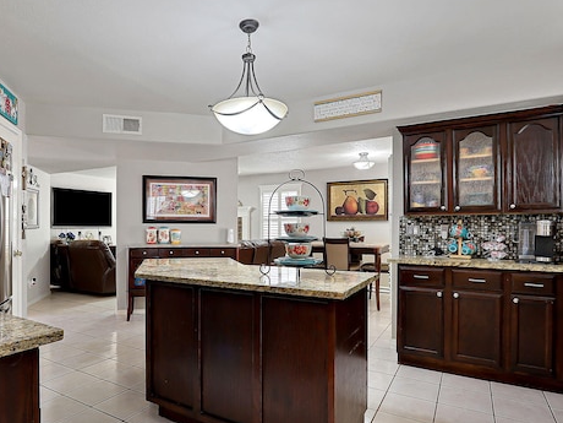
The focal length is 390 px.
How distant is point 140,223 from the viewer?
16.9 feet

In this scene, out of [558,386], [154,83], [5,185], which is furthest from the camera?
[154,83]

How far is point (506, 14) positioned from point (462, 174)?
1.26m

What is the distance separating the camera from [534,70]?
10.4 feet

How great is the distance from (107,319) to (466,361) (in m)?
3.91

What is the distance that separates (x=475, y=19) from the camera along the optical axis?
8.57 feet

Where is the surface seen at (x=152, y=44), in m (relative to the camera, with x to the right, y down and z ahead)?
(-0.94, -1.20, 2.75)

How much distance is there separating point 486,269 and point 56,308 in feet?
17.0

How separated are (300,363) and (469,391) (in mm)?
1722

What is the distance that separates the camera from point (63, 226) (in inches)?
266

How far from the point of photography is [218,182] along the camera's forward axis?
553 cm

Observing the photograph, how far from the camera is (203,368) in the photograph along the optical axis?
2.06m

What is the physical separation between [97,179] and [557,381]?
7.61 m

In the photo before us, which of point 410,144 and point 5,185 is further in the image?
point 410,144

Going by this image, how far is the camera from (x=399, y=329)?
11.1 ft

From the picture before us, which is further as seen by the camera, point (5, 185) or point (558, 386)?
point (558, 386)

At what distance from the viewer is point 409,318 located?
335 centimetres

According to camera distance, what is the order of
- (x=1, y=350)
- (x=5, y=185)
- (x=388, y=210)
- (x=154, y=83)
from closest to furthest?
1. (x=1, y=350)
2. (x=5, y=185)
3. (x=154, y=83)
4. (x=388, y=210)

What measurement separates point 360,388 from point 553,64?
2766 mm

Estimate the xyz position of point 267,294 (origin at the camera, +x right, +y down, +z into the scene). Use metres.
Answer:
(-0.07, 0.41, 1.90)

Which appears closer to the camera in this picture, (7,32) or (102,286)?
(7,32)

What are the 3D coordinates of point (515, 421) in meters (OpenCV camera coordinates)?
(1.40, 1.27, 2.44)

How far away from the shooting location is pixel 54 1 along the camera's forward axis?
2.18 m
